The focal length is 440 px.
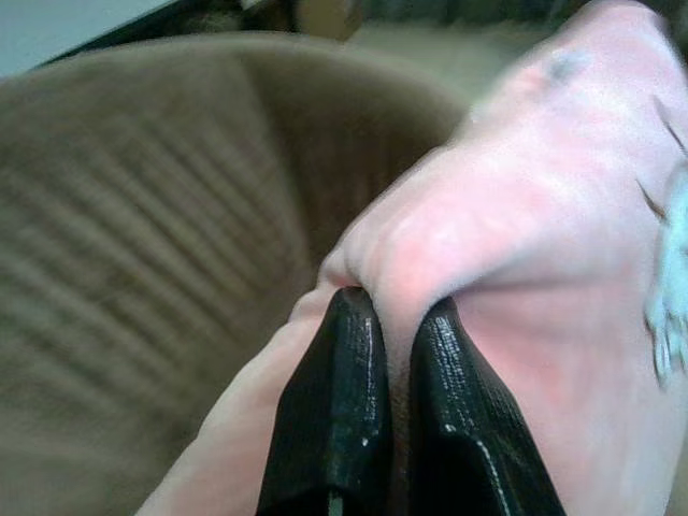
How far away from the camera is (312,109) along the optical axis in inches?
19.85

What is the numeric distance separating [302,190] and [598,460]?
0.446 meters

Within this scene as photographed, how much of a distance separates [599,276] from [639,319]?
0.034m

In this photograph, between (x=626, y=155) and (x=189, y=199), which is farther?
(x=189, y=199)

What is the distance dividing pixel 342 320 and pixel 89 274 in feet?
1.111

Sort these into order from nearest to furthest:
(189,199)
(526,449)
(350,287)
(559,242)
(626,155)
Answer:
(526,449), (350,287), (559,242), (626,155), (189,199)

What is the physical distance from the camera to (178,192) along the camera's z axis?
1.381 feet

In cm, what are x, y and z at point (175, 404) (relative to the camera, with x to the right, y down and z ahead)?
(-15.0, 12.7, 38.2)

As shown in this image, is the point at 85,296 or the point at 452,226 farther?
the point at 85,296

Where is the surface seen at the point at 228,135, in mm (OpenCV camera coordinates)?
(-127, -130, 467)

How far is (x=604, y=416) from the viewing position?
0.394 feet

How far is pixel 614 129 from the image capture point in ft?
0.538

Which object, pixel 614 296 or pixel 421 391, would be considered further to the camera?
pixel 614 296

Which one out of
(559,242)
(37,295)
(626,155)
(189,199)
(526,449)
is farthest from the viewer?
(189,199)

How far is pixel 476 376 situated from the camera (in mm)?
66

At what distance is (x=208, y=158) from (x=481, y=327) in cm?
40.8

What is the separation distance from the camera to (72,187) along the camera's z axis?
358 millimetres

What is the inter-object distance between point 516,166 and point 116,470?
0.347 m

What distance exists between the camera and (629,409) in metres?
0.133

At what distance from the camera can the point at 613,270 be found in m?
0.133

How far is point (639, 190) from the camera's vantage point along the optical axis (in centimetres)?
14.8

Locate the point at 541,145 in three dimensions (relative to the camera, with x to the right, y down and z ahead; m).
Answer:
(0.067, -0.039, 0.153)

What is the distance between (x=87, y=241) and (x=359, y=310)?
34.7 cm
